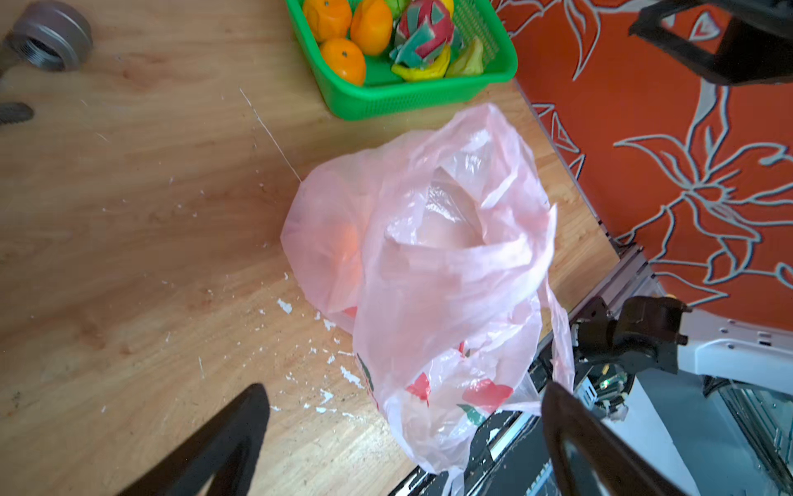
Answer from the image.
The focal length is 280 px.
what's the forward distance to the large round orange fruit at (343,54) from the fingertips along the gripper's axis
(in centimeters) Estimated 41.1cm.
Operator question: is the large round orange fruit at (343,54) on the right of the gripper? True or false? false
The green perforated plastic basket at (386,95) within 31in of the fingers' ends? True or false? true
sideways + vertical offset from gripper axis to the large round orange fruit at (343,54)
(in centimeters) Shift 8.1cm left and 13.0cm up.
